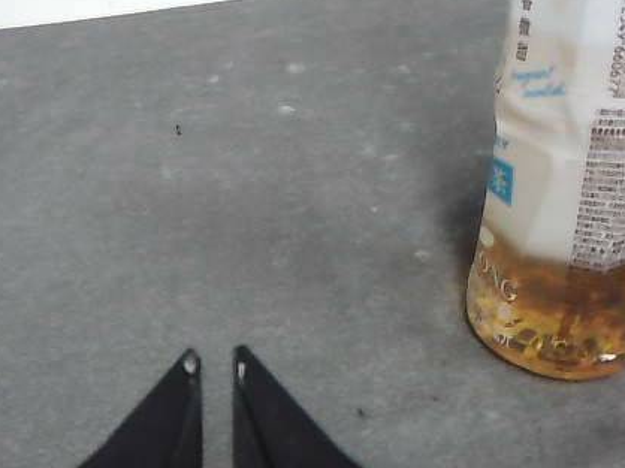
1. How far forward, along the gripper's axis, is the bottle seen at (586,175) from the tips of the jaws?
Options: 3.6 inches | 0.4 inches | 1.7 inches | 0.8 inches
3.6 inches
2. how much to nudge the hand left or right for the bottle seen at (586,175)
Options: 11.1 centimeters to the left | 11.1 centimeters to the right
11.1 centimeters to the right
